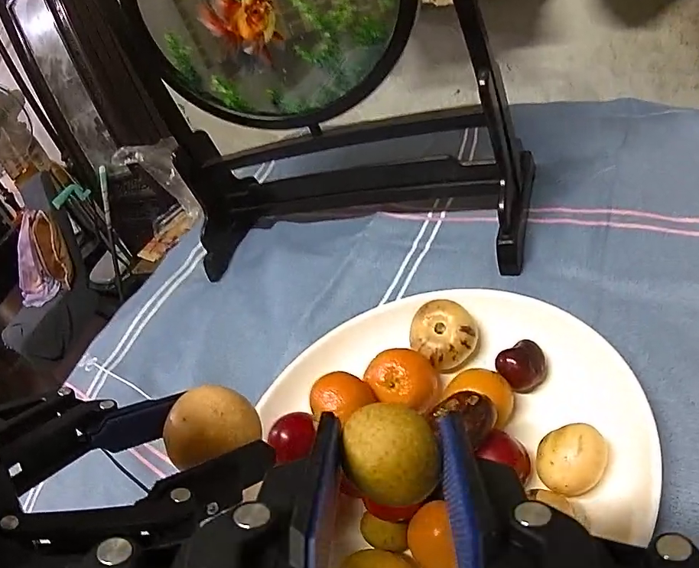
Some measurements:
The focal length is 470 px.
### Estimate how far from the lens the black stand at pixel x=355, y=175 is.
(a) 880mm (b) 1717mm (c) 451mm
(c) 451mm

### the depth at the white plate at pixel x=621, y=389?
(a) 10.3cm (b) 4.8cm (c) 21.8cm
(c) 21.8cm

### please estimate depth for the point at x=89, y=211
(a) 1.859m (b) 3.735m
(a) 1.859m

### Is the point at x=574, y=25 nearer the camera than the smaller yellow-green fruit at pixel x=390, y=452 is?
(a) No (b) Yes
(a) No

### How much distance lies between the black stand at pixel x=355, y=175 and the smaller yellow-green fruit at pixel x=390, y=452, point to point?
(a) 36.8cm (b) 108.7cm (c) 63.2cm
(a) 36.8cm

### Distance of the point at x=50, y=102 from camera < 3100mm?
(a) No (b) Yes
(b) Yes

